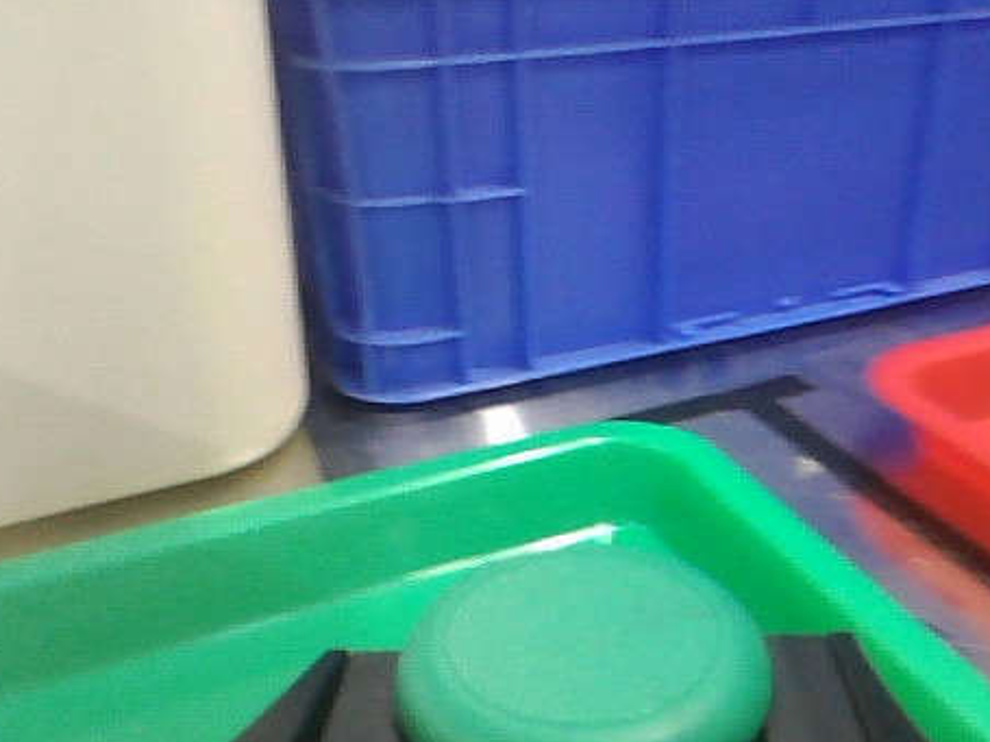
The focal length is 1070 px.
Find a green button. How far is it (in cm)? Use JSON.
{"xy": [579, 679], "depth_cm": 10.3}
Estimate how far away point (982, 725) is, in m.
0.25
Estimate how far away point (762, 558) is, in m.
0.32
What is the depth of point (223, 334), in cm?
37.2
